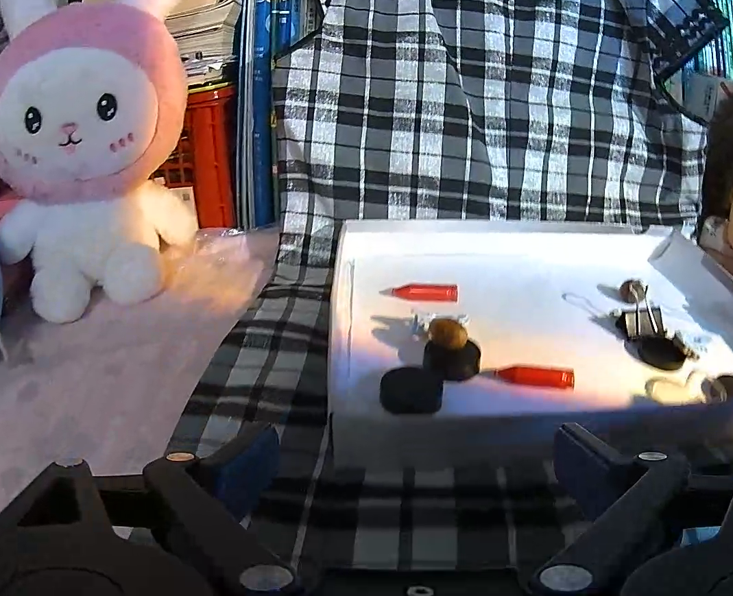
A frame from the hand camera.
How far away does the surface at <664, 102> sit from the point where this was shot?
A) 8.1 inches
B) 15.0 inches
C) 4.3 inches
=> B) 15.0 inches
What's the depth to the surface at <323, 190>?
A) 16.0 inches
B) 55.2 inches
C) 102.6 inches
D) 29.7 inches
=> A) 16.0 inches
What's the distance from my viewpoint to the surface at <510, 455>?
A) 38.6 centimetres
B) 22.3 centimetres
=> B) 22.3 centimetres
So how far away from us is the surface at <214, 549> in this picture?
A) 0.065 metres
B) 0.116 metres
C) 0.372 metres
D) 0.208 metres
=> A) 0.065 metres
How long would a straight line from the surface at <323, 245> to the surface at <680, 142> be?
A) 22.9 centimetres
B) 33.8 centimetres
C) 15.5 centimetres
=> B) 33.8 centimetres
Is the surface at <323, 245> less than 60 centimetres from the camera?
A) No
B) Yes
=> B) Yes
